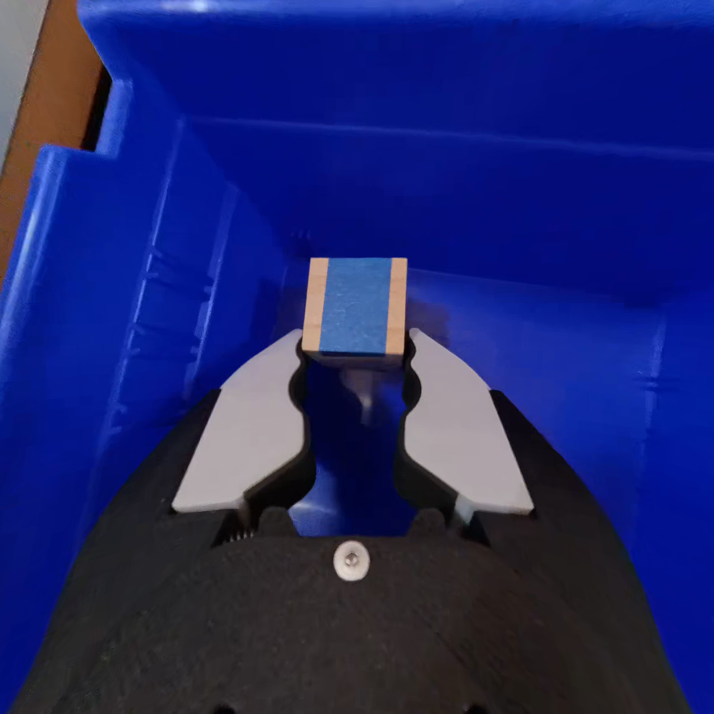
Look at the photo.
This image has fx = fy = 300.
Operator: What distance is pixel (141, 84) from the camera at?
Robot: 3.1 inches
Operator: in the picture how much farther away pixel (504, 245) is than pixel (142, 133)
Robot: 1.6 inches
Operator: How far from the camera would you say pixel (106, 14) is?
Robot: 2.6 inches
